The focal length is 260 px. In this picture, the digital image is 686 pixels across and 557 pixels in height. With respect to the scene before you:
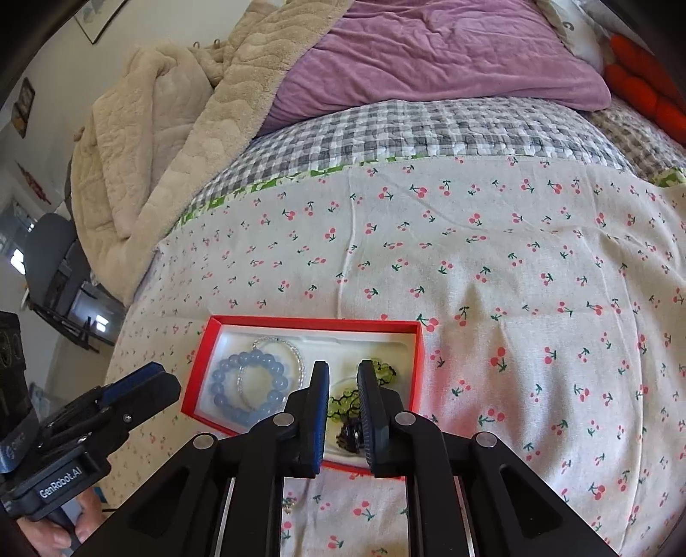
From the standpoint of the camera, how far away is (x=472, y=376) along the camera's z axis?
0.170 meters

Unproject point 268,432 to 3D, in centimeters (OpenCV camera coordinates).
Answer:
(-2.3, 4.0, 7.1)

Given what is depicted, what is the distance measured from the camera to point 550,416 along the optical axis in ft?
0.410

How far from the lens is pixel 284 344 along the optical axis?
196mm

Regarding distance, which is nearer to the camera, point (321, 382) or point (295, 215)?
point (321, 382)

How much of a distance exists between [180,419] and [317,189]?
1.018 feet

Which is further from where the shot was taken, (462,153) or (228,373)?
(462,153)

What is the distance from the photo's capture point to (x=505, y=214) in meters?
0.224

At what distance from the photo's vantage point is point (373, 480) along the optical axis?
0.157 m

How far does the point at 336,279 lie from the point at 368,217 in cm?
8.6

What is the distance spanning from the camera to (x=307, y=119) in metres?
0.439

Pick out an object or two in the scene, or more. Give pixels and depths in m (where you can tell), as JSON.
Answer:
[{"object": "blue bracelet", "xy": [223, 377]}, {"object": "box", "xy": [312, 321], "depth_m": 0.180}]

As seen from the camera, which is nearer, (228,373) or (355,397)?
(355,397)

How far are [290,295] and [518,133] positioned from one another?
1.134ft

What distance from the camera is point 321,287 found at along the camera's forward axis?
246 mm

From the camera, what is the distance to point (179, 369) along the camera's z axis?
0.265 meters

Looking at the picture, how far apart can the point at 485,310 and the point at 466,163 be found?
166 mm

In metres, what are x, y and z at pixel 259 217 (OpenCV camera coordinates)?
(-0.112, -0.111, 0.326)
